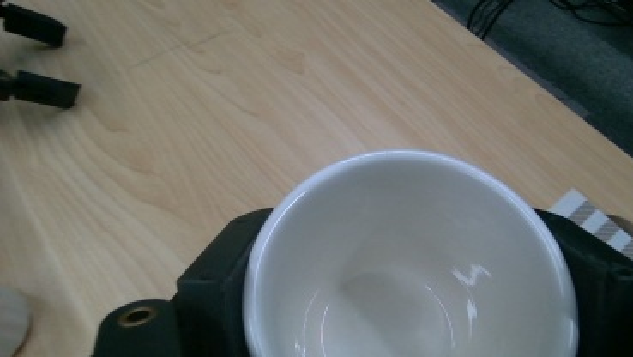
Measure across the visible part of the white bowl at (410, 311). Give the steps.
Actual span ~ 6.5 cm
Edges: (246, 281), (570, 281)
Span in the image = 570 - 246 = 324 px
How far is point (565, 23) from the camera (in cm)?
141.5
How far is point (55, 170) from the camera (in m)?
0.293
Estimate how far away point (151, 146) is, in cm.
31.0
